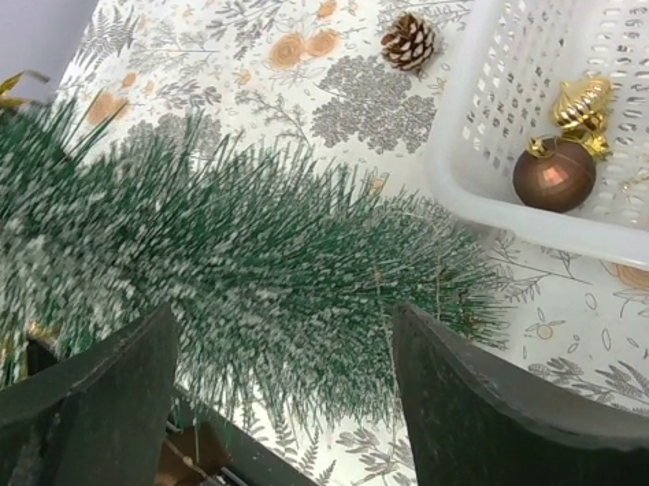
The span of the small pine cone from edge to edge is 1.5 inches.
The camera depth at the small pine cone is 16.4 inches.
